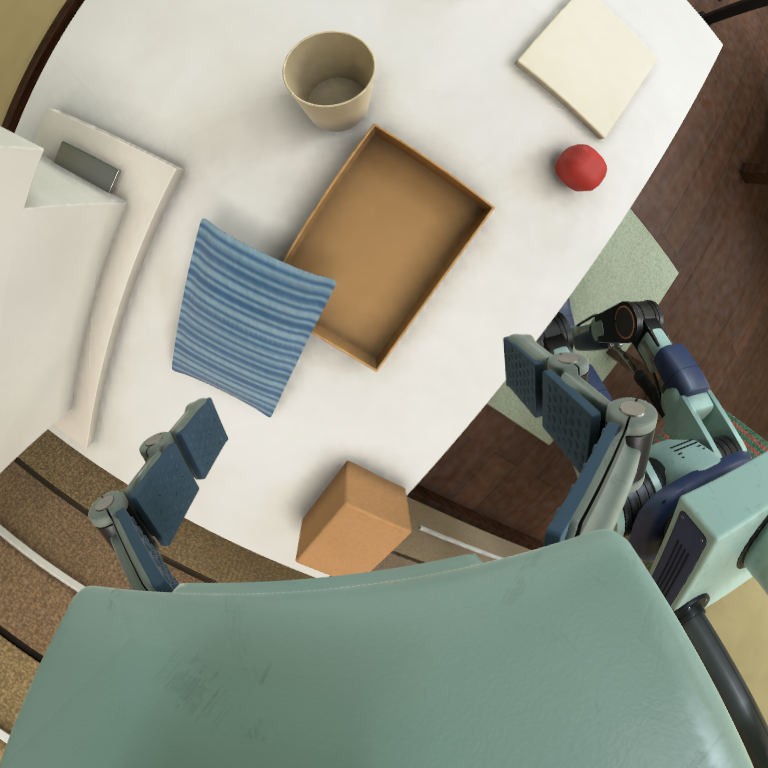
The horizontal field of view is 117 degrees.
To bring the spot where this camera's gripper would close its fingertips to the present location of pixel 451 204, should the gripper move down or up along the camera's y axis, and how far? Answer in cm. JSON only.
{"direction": "up", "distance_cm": 19.9}

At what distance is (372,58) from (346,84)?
10.4 cm

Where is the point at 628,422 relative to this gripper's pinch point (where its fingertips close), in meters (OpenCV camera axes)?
(0.079, 0.007, -0.083)

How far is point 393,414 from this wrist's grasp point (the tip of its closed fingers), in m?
0.31

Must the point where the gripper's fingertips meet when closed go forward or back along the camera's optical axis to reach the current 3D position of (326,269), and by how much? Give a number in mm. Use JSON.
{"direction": "forward", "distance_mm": 228}

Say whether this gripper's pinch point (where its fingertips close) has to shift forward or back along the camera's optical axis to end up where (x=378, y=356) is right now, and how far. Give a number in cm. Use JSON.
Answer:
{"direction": "forward", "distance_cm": 26.6}

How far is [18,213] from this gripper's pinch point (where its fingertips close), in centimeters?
30.6

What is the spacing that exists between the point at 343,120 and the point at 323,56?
71mm

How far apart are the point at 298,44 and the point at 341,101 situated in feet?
0.35

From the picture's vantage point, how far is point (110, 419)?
1.526ft

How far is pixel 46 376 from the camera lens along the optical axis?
32.6cm

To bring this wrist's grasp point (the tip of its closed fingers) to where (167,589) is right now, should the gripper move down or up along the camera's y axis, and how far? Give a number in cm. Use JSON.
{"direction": "down", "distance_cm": 4.5}

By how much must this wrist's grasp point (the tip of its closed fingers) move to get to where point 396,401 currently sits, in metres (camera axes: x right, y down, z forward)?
(0.028, 0.019, 0.303)

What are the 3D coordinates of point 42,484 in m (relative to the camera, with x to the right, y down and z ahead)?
(-0.688, 0.202, 0.516)

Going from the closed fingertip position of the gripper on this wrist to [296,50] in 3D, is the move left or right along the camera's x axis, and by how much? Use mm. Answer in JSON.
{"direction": "left", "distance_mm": 60}

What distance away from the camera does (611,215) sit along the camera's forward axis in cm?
38.1

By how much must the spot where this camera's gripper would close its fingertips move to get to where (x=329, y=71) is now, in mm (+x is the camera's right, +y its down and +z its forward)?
(-43, -320, 116)

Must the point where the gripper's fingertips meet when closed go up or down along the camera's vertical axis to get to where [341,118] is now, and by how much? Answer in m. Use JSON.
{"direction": "up", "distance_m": 0.245}

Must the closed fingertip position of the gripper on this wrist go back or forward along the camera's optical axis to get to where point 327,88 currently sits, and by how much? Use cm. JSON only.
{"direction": "forward", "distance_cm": 13.8}

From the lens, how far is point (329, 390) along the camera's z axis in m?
0.46
